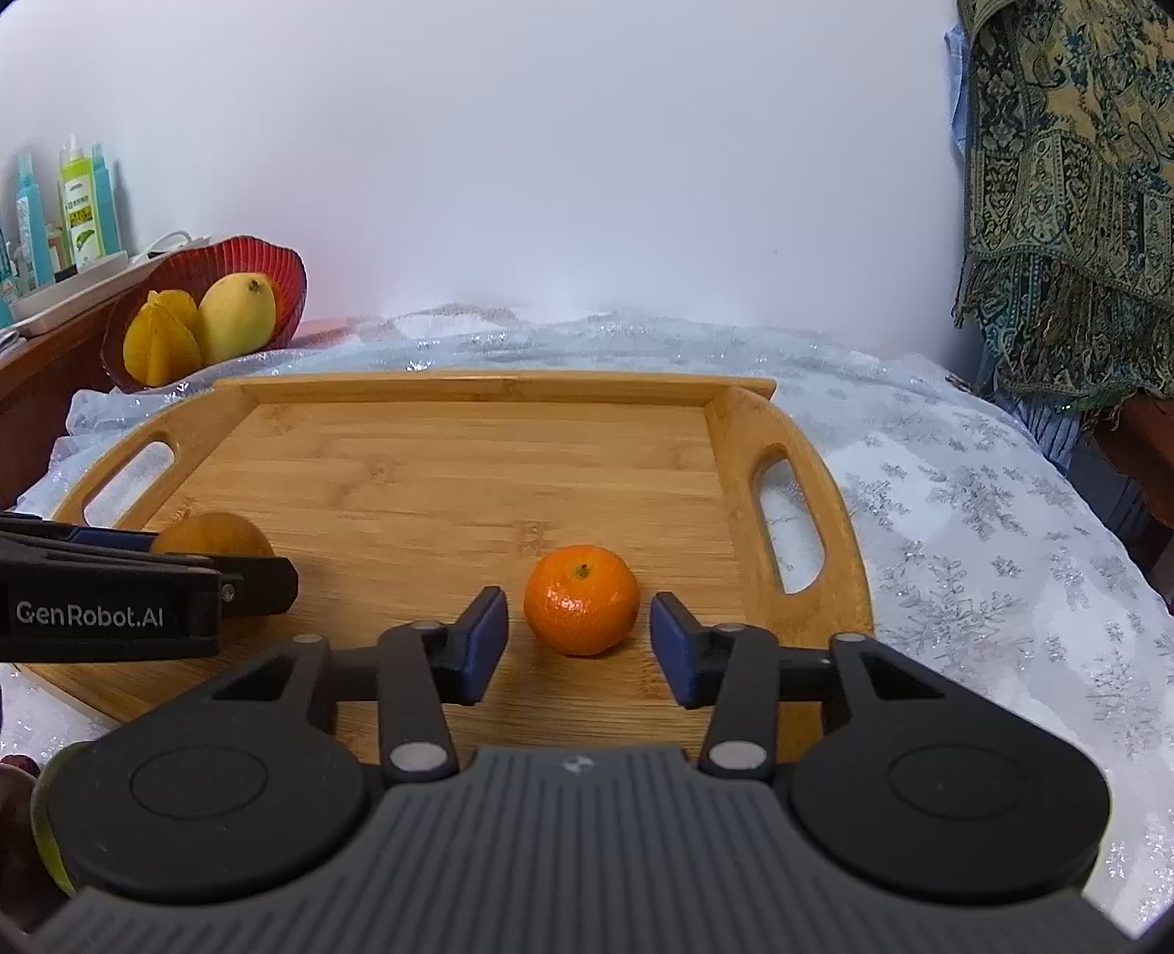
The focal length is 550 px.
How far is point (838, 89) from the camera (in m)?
0.43
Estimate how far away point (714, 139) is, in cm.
48.6
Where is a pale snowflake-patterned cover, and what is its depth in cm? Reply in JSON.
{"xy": [996, 577], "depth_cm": 20.7}
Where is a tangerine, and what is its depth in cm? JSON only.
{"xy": [580, 604], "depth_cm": 16.4}
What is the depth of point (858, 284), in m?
0.55
